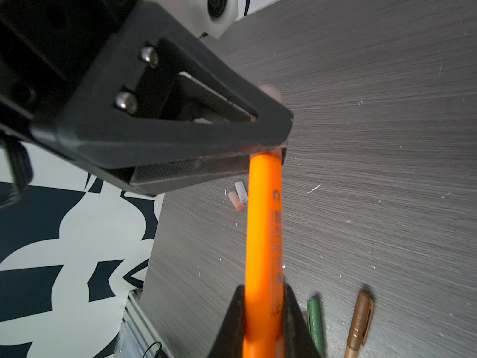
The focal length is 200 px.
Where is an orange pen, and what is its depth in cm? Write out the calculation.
Position in the image: (264, 256)
Endpoints: (246, 253), (282, 253)
Apparent span = 282 − 246 = 36 px
Real span ≈ 1.4 cm
Distance = focal length × real span ÷ apparent span = 200 × 1.4 ÷ 36 = 7.8 cm
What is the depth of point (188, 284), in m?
0.440
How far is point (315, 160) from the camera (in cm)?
30.4
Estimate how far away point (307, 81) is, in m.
0.340
